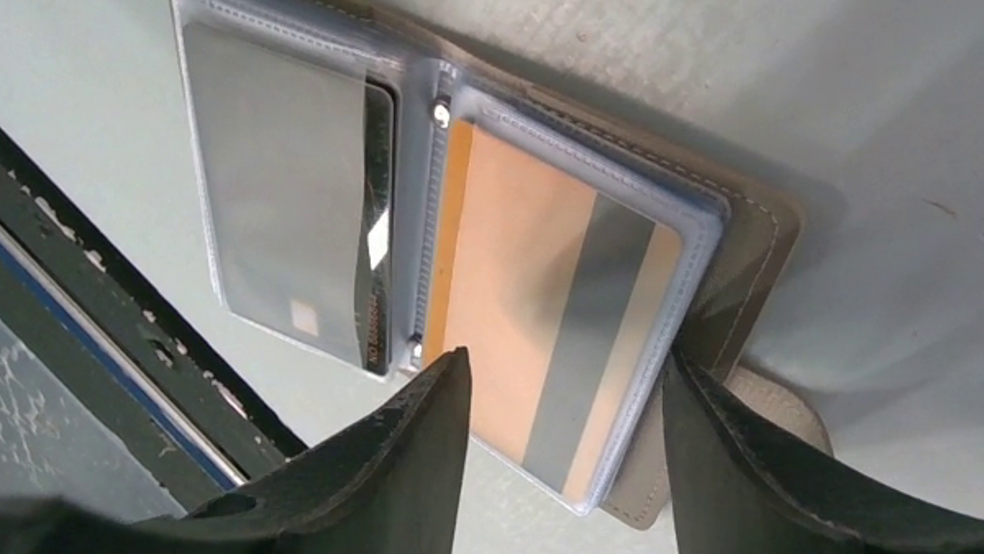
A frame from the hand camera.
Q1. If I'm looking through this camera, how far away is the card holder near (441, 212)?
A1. 0.154 m

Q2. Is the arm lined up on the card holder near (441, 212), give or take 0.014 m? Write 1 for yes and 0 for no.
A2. 0

